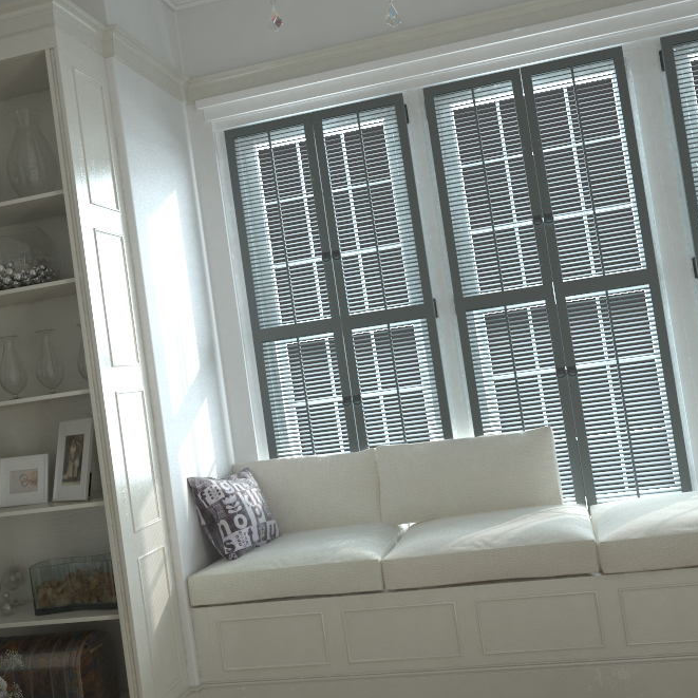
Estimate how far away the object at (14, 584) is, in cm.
378.4
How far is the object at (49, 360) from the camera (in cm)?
363.3
